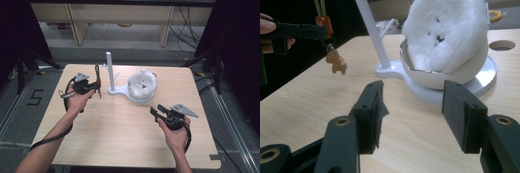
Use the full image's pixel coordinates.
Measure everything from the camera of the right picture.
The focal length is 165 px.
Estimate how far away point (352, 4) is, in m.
1.28
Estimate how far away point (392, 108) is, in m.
0.29
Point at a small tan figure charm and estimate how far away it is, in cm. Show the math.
Pixel: (336, 63)
Endpoints: (328, 48), (343, 74)
Apparent span = √((343 − 328)² + (74 − 48)²) = 30 px
Physical span ≈ 6.0 cm
Distance = focal length × physical span / apparent span = 165 × 6.0 / 30 = 33.0 cm
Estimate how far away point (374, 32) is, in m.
0.34
